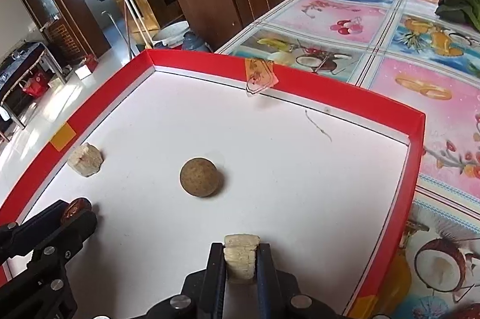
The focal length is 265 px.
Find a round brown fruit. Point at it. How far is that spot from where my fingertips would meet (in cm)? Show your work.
Where the fingertips would meet: pixel (242, 255), depth ≈ 12.9 cm
Round brown fruit: pixel (200, 176), depth ≈ 14.3 cm
Forward = object depth - fingertip depth = 14.3 - 12.9 = 1.4 cm
Right of the fingertips ≈ -2.2 cm
Down from the fingertips ≈ -3.9 cm
Distance = sqrt(forward^2 + right^2 + down^2) = sqrt(1.4^2 + (-2.2)^2 + (-3.9)^2) = 4.7 cm
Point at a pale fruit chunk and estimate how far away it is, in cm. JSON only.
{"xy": [241, 257], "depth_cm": 11.3}
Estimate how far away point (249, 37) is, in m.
0.264
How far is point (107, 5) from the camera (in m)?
3.000
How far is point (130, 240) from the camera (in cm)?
15.1
